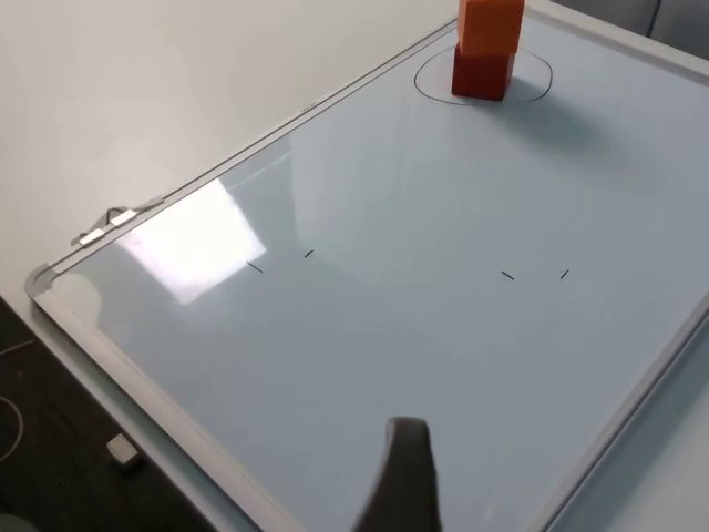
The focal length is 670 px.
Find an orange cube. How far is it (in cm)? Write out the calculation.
Position in the image: (490, 24)
Endpoints: (458, 28), (520, 28)
Size in the image = 520 - 458 = 62 px
True size ~ 5.2 cm
Depth = focal length * true size / size in the image = 670 * 5.2 / 62 = 56.2 cm
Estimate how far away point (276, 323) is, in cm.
47.4
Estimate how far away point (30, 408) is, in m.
1.286
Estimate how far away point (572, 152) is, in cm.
59.3
